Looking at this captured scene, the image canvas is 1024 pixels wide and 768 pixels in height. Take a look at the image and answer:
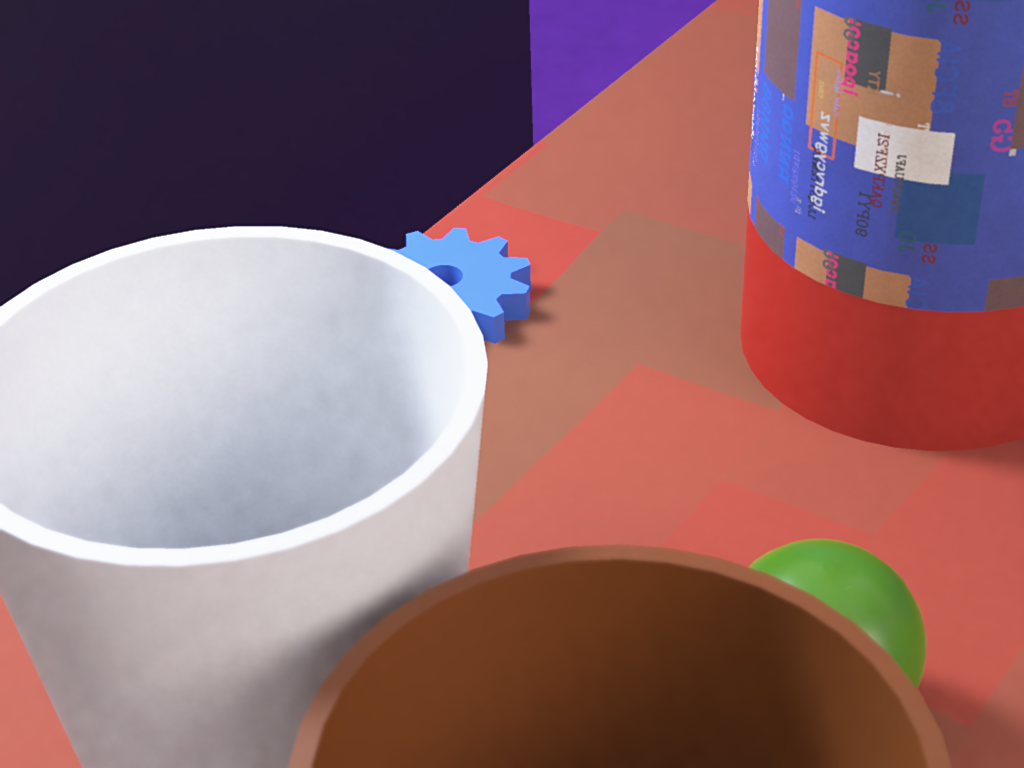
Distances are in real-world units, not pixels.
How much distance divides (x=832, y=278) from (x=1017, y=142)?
53mm

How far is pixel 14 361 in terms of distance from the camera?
0.938 ft

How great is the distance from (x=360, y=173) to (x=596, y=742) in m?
0.743

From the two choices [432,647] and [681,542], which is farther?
[681,542]

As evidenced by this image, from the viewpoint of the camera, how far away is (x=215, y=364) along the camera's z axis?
312mm

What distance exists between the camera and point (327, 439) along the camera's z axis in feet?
1.046

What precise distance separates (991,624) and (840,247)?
0.288 ft

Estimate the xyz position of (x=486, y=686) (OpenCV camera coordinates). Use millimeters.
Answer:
(-4, 44, 262)

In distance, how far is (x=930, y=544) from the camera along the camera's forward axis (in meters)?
0.393

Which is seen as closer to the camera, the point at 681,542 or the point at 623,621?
the point at 623,621

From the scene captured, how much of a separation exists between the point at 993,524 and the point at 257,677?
202mm

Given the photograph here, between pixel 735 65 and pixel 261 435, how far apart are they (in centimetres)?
29.9

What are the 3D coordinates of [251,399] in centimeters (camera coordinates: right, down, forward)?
(-4.6, 0.3, 31.7)

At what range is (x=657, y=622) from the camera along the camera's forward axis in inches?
10.27

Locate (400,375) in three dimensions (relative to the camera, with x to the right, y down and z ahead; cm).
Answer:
(-1.9, -0.1, 30.1)

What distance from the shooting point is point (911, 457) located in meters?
0.417

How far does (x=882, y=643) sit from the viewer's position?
0.325m

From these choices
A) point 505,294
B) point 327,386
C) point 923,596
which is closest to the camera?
point 327,386

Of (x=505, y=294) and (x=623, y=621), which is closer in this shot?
(x=623, y=621)

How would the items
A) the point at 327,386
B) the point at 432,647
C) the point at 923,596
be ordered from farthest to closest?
1. the point at 923,596
2. the point at 327,386
3. the point at 432,647

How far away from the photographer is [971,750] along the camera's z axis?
0.347 m

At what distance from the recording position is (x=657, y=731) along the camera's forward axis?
0.889 ft

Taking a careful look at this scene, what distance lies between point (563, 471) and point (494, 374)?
1.63 inches
